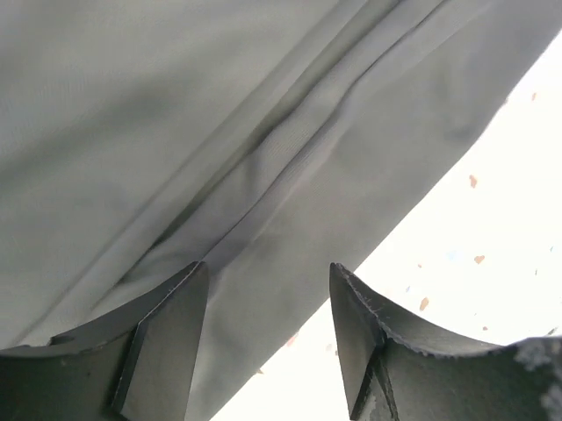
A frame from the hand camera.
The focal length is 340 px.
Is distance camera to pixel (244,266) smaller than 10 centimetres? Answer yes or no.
no
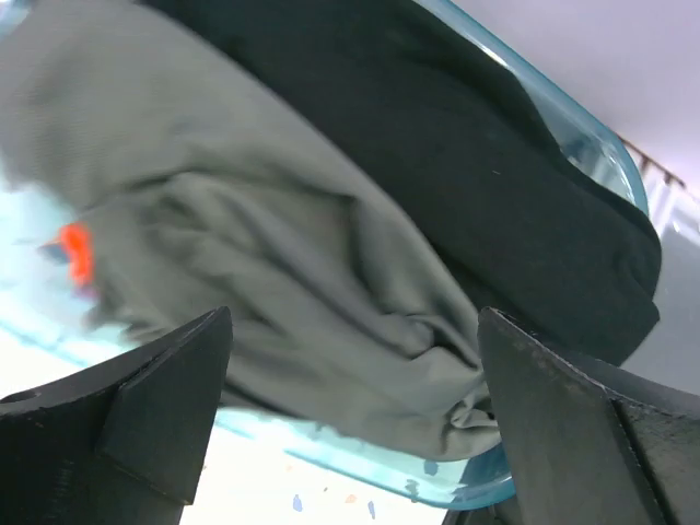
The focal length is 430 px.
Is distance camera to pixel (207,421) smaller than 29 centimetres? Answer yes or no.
yes
